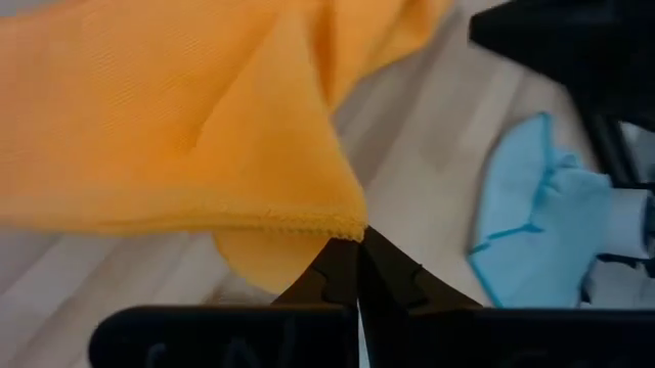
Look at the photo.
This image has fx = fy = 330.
Let me know the depth of the spot at pixel (443, 98). Use mm. No need to be exact. Don't use digits.
Three hundred thirty-three millimetres.
Answer this for the image: the spot at pixel (598, 243) closer to the camera than the spot at pixel (319, 291)? Answer yes or no.
No.
Tell me the distance from the viewpoint to the spot at pixel (90, 96). Use mm. No need to be exact. Don't use digits.
One hundred seventy-two millimetres.
